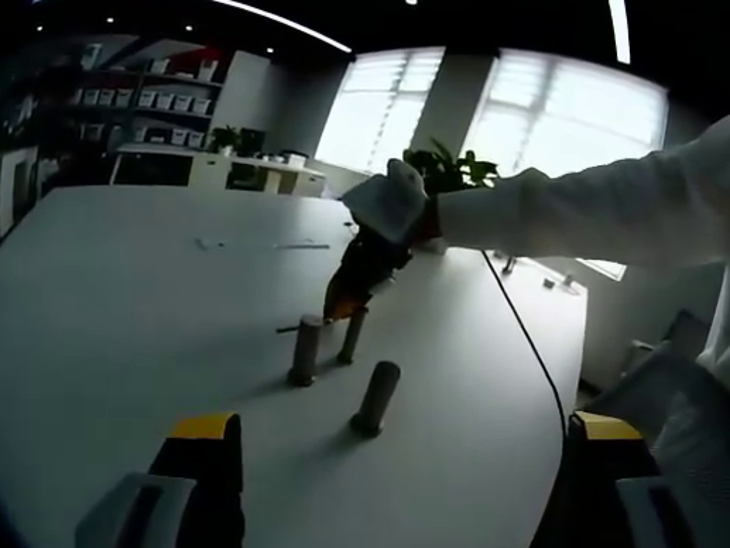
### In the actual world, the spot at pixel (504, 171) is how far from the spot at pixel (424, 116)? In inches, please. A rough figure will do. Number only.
44

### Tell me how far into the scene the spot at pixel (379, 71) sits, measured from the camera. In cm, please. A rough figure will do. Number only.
348

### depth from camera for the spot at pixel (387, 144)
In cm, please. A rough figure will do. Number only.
336

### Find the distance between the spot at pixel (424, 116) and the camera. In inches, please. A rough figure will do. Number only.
114

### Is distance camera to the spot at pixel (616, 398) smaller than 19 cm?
nope

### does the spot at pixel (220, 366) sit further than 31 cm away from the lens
nope

